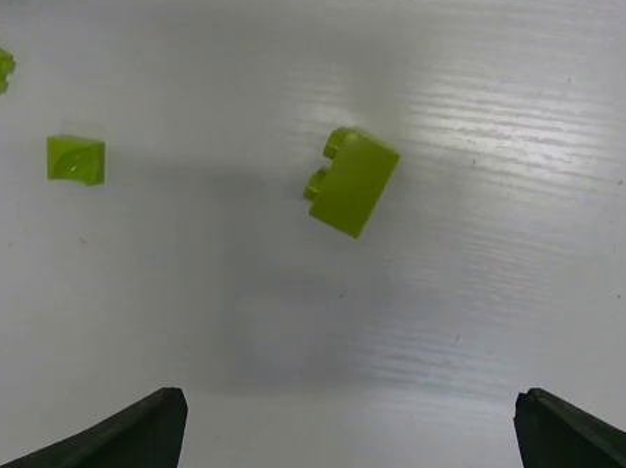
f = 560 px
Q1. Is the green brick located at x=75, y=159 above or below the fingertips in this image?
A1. above

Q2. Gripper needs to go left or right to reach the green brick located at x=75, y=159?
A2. left

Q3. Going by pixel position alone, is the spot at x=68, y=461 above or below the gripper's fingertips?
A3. below

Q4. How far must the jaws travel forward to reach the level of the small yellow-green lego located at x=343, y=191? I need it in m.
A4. 0.077

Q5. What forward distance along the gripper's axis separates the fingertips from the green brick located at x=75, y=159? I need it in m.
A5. 0.099

